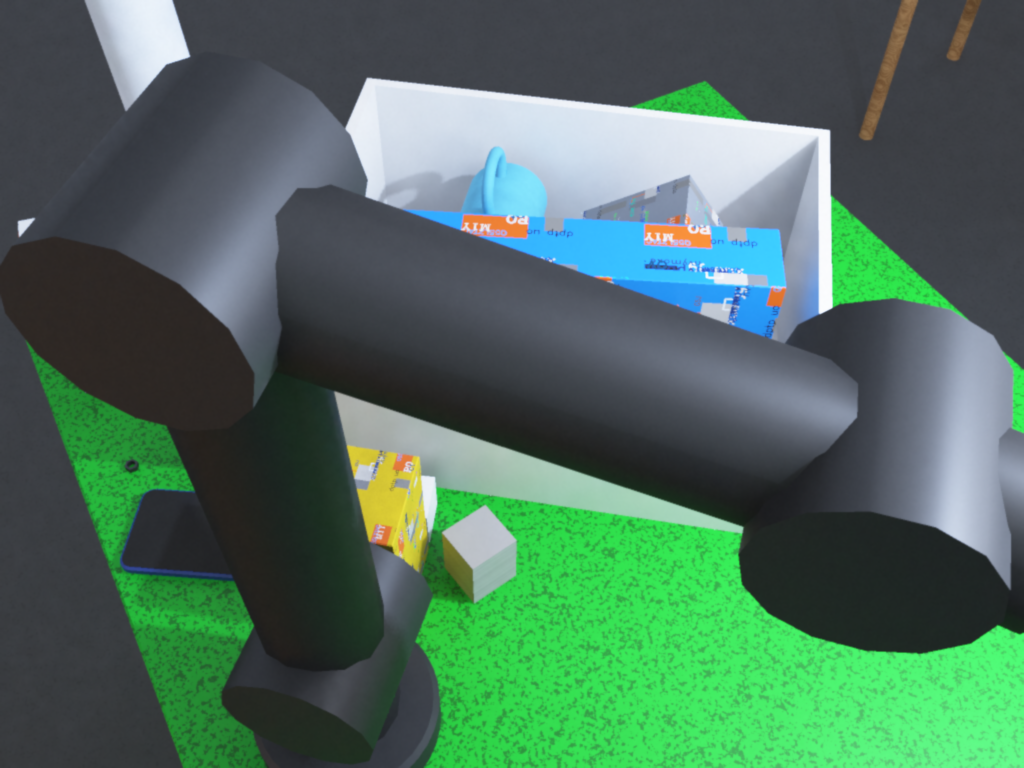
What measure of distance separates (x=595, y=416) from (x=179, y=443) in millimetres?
187

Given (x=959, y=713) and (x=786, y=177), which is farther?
(x=786, y=177)

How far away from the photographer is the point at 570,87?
236.1 cm

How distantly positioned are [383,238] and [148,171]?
82 mm

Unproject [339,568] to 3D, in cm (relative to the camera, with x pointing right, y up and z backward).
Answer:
(-8.8, -9.4, -55.3)

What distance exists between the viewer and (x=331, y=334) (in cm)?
38.5

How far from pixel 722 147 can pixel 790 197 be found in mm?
81

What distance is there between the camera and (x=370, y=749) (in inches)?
25.06

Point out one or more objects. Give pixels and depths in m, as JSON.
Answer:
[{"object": "block", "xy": [479, 553], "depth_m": 0.793}]

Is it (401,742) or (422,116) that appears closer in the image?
(401,742)

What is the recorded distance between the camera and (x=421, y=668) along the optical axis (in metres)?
0.76

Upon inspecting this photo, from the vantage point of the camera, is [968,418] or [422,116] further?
[422,116]

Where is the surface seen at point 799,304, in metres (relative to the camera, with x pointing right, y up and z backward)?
(0.234, 0.065, -0.887)

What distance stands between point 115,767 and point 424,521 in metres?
0.86

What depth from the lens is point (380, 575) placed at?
2.171ft

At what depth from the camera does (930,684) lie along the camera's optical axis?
0.79 m

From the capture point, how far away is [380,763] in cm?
71.3

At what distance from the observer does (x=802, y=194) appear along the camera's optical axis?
3.151ft
